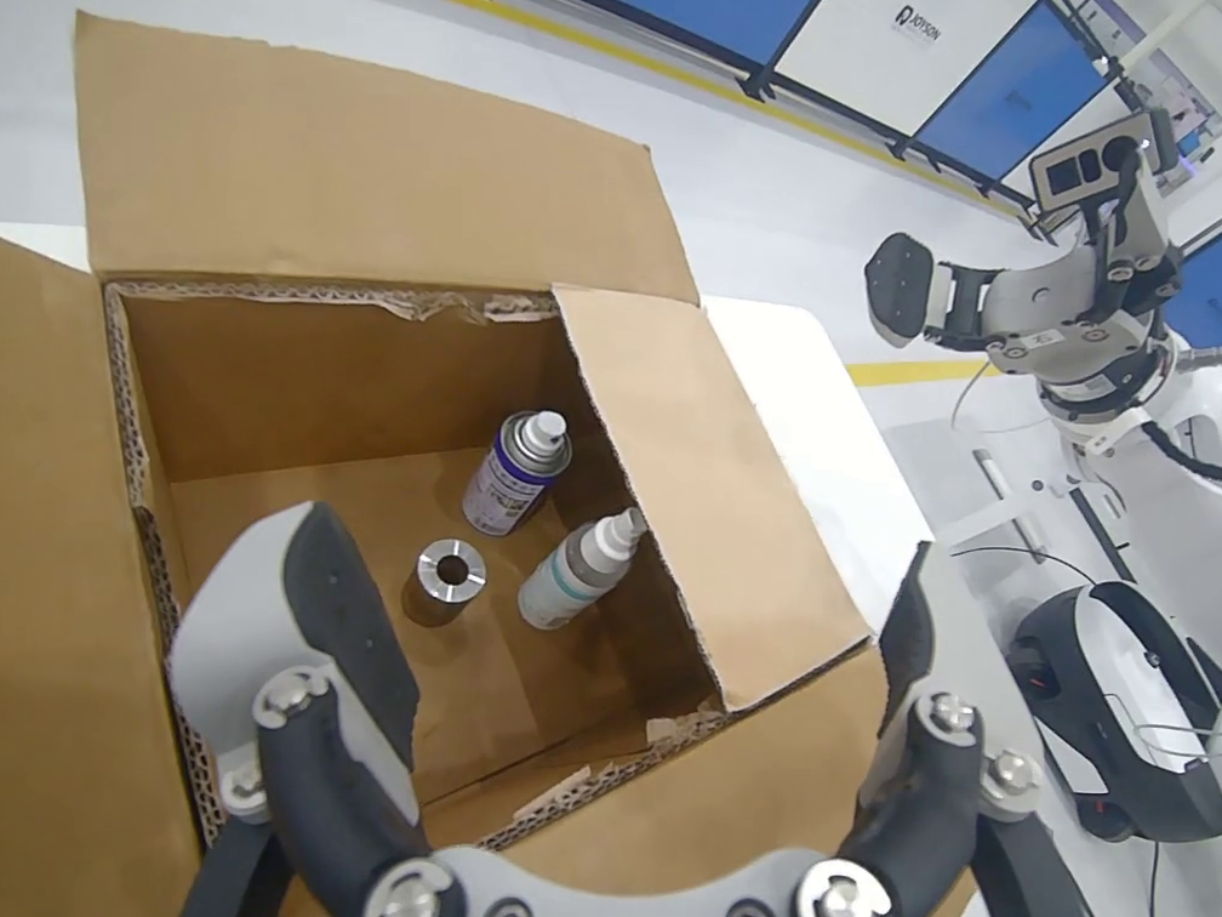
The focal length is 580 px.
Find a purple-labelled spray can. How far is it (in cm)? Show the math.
Pixel: (513, 473)
Edges: (487, 455), (548, 488)
Span in pixels = √((548 − 487)² + (488 − 455)²) = 69 px
Physical span ≈ 4.1 cm
Depth = focal length × physical span ÷ span in pixels = 580 × 4.1 ÷ 69 = 34.5 cm
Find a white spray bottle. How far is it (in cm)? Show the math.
Pixel: (569, 575)
Edges: (560, 543), (608, 591)
Span in pixels = √((608 − 560)² + (591 − 543)²) = 68 px
Physical span ≈ 3.9 cm
Depth = focal length × physical span ÷ span in pixels = 580 × 3.9 ÷ 68 = 33.3 cm
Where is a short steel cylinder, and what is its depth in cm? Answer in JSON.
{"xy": [444, 584], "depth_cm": 32.3}
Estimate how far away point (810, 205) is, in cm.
245.3
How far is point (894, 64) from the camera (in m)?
2.745
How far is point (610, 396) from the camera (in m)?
0.296
